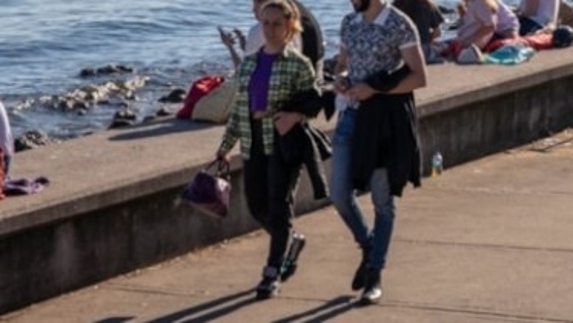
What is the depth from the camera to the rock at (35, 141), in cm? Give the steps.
Opposite edges: (15, 148), (50, 137)
Actual size parallel to the image plane ~ 37.7 cm
Size in the image = sqrt((50 - 15)**2 + (148 - 137)**2) = 37 px
Focal length ~ 2150 px
Distance = focal length * actual size / size in the image = 2150 * 37.7 / 37 = 2190.7 cm
